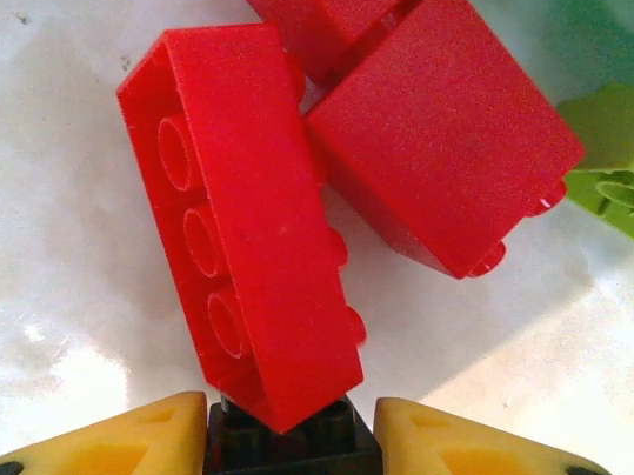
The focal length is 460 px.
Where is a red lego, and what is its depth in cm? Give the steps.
Position in the image: (208, 101)
Opposite edges: (193, 29), (310, 414)
Apparent span = √((310 - 193)² + (414 - 29)²) = 402 px
Real span ≈ 6.3 cm
Depth = focal length × real span / apparent span = 460 × 6.3 / 402 = 7.2 cm
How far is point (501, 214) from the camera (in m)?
0.079
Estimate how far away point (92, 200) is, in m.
0.100
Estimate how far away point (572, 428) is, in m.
0.124
